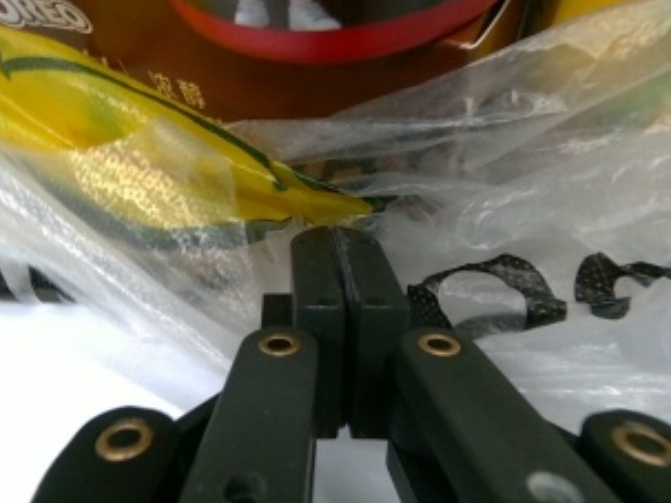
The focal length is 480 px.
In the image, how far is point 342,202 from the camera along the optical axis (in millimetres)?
114

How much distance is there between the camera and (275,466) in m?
0.050

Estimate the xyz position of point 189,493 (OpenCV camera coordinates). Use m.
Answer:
(-0.014, 0.024, 0.046)

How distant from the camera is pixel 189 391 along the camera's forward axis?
0.332 feet

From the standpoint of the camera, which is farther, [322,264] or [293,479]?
[322,264]

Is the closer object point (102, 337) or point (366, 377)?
point (366, 377)

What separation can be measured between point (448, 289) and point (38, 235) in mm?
88

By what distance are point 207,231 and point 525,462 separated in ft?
0.234

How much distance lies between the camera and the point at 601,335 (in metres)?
0.109

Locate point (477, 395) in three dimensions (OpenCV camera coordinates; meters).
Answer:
(0.018, 0.018, 0.063)

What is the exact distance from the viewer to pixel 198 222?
0.323ft

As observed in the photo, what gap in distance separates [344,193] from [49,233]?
0.215 feet

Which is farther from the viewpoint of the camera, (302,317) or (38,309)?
(38,309)

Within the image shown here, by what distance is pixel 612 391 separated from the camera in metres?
0.105

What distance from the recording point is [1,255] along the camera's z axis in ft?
0.331

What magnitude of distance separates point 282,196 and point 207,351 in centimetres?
3.7

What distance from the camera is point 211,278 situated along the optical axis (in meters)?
0.104
